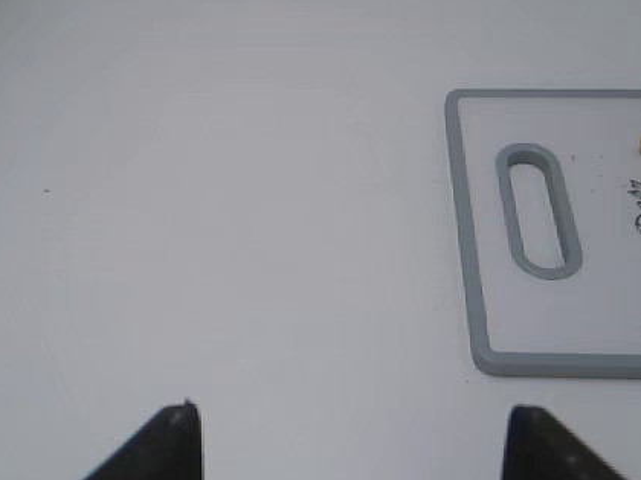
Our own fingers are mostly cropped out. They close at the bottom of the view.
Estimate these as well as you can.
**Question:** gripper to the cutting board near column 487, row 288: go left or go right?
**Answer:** Right.

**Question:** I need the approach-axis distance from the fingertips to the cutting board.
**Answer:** Around 282 mm.

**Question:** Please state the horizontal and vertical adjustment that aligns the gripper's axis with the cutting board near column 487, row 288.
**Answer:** 78 mm to the right / 84 mm down.

